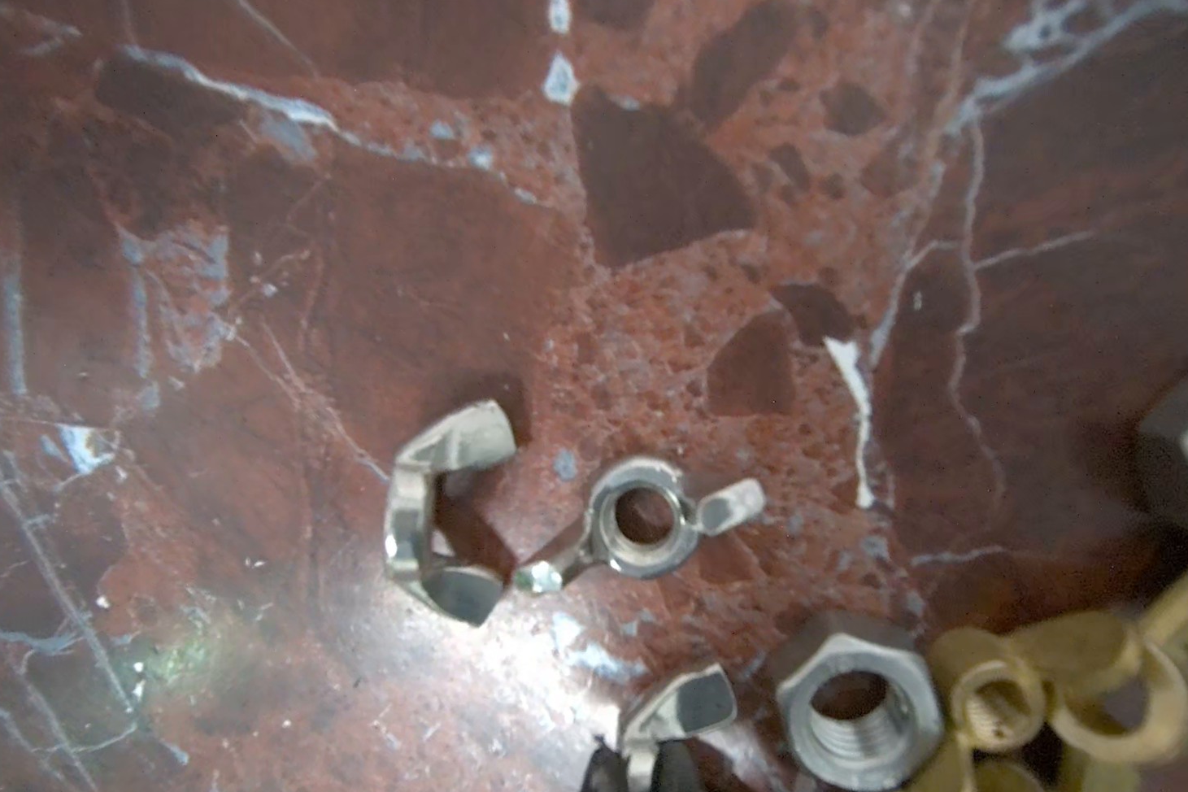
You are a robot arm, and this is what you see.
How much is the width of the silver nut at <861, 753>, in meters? around 0.023 m
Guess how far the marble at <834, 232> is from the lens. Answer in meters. around 0.086 m
